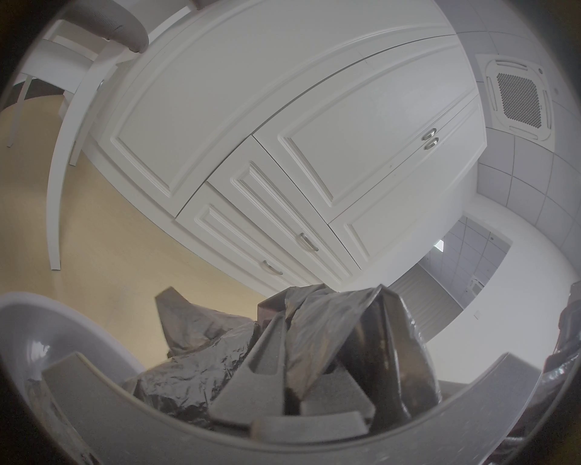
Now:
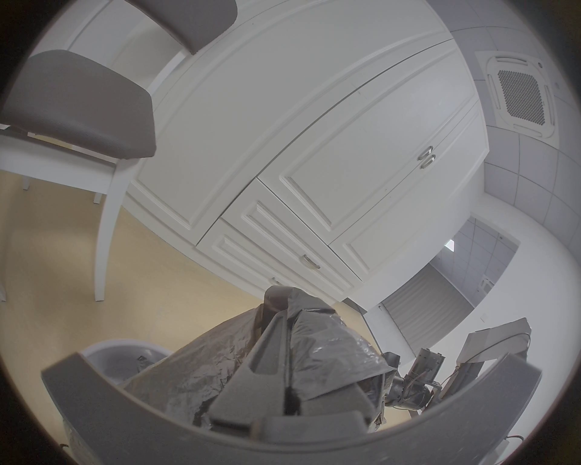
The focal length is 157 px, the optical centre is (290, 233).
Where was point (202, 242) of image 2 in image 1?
[183, 214]
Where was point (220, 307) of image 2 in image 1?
[200, 293]
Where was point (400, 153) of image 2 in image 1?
[405, 129]
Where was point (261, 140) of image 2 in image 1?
[261, 94]
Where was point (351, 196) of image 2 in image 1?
[355, 168]
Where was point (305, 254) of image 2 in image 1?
[303, 233]
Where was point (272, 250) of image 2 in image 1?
[264, 226]
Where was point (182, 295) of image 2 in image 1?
[155, 274]
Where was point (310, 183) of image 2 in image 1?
[312, 147]
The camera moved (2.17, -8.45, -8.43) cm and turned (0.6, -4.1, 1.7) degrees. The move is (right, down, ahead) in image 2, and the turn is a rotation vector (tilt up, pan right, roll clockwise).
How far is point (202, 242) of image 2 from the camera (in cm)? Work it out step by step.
Match in image 1: (183, 214)
Lens distortion: too large to triangulate
Depth by eye ≈ 55.7 cm
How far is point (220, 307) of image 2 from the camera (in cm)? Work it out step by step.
Match in image 1: (200, 293)
Lens distortion: too large to triangulate
Depth by eye ≈ 55.2 cm
